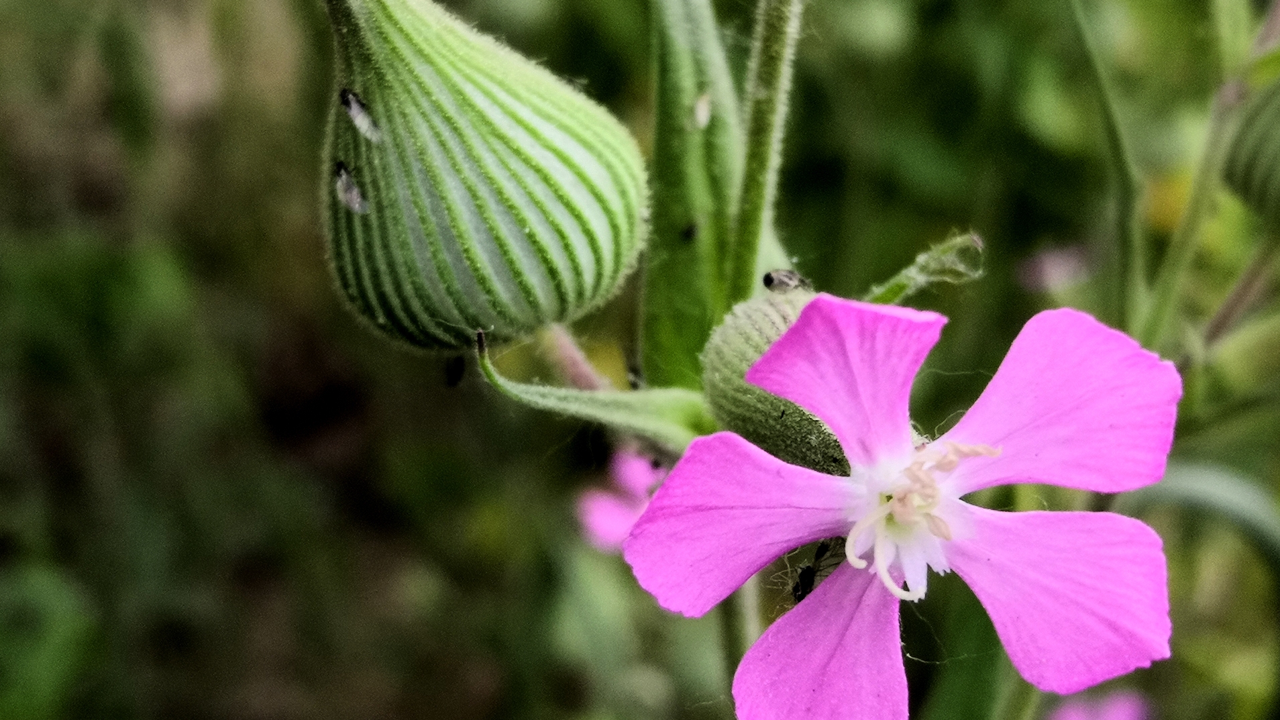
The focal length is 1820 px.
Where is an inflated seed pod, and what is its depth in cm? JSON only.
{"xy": [443, 147], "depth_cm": 8.3}
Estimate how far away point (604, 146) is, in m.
0.086
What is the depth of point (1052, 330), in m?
0.073
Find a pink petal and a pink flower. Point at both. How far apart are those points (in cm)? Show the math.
Pink petal: at (1071, 410), depth ≈ 7.5 cm
Pink flower: at (924, 525), depth ≈ 7.9 cm
Difference across the image ≈ 0.7 cm
Depth difference = 7.9 − 7.5 = 0.4 cm
Distance = √(difference across the image² + depth difference²) = √(0.7² + 0.4²) = 0.8 cm
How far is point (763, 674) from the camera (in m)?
0.077
